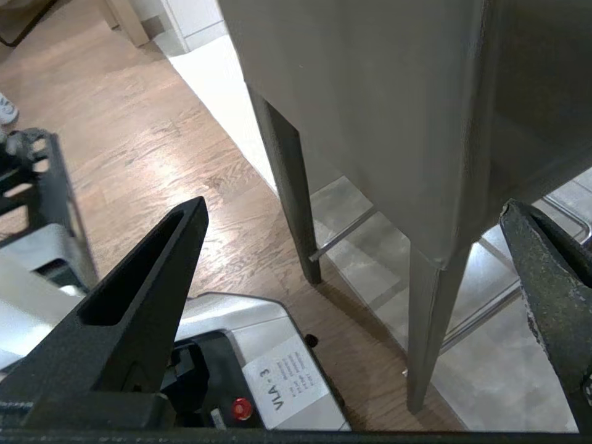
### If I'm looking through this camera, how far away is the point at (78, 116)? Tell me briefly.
Measured from the camera, the point at (78, 116) is 156.6 cm away.

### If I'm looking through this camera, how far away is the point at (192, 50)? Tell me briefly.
Measured from the camera, the point at (192, 50) is 167.6 cm away.

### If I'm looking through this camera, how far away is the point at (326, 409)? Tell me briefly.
Measured from the camera, the point at (326, 409) is 52.5 cm away.

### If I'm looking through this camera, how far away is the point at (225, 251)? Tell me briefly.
Measured from the camera, the point at (225, 251) is 102.8 cm away.

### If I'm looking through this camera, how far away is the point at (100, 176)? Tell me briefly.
Measured from the camera, the point at (100, 176) is 132.3 cm away.

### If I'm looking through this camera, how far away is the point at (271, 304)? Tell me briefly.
Measured from the camera, the point at (271, 304) is 64.2 cm away.

